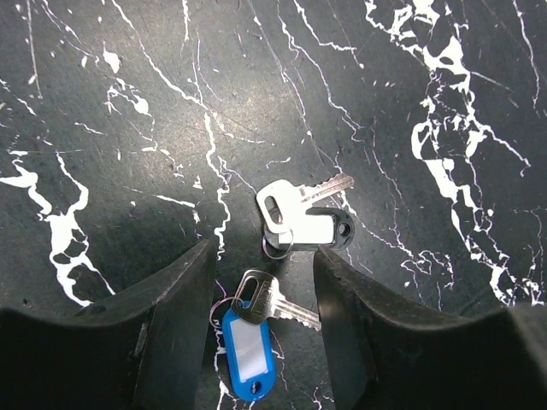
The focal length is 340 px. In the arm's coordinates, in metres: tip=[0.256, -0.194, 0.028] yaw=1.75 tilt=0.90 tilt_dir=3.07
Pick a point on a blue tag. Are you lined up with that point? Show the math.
Blue tag: at (251, 363)
Spot straight below the gripper: (254, 245)
Error right in the image ≈ -0.002 m
Error up in the image ≈ -0.057 m
Image right, in the arm's axes = (cos(yaw), sin(yaw)) = (cos(1.75), sin(1.75)) = (-0.178, 0.984)
Image up, in the arm's axes = (-sin(yaw), cos(yaw)) = (-0.984, -0.178)
Move = error right × image right + error up × image up = -0.002 × (-0.178, 0.984) + (-0.057) × (-0.984, -0.178) = (0.056, 0.008) m
Goal = tip + move = (0.256, -0.194) + (0.056, 0.008) = (0.312, -0.186) m
Distance to move = √(0.056² + 0.008²) = 0.057 m
Lined up (within 0.02 m)? 0.057 ≥ 0.02, so no
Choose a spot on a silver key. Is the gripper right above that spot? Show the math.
Silver key: at (268, 302)
Spot straight below the gripper: (254, 245)
Error right in the image ≈ 0.006 m
Error up in the image ≈ -0.028 m
Image right, in the arm's axes = (cos(yaw), sin(yaw)) = (cos(1.75), sin(1.75)) = (-0.178, 0.984)
Image up, in the arm's axes = (-sin(yaw), cos(yaw)) = (-0.984, -0.178)
Move = error right × image right + error up × image up = 0.006 × (-0.178, 0.984) + (-0.028) × (-0.984, -0.178) = (0.026, 0.011) m
Goal = tip + move = (0.256, -0.194) + (0.026, 0.011) = (0.282, -0.183) m
Distance to move = √(0.026² + 0.011²) = 0.028 m
Lined up (within 0.02 m)? 0.028 ≥ 0.02, so no
